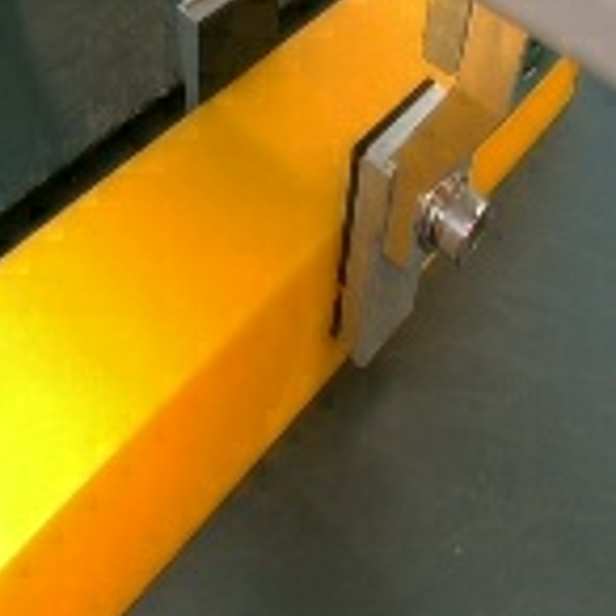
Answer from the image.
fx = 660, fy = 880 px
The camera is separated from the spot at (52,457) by 0.09 m.
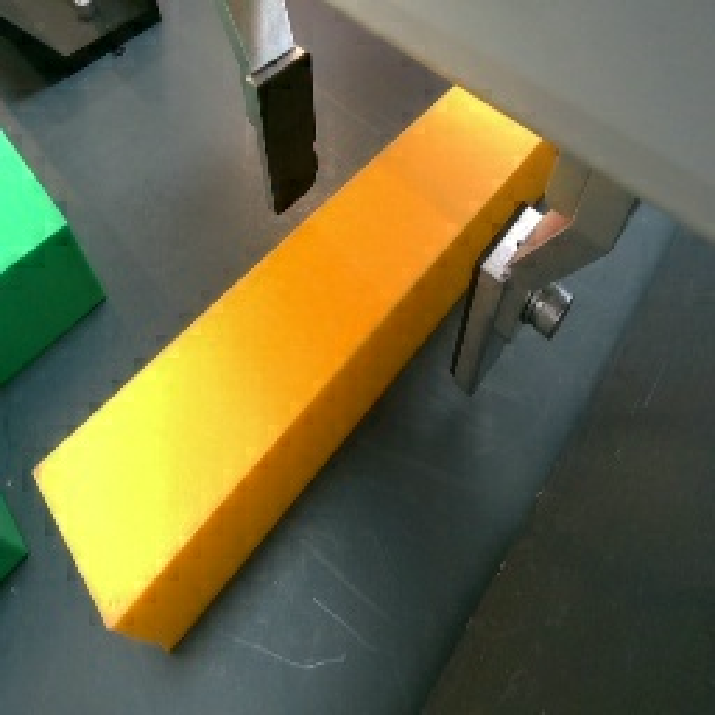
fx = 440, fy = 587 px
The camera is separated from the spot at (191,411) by 0.11 m.
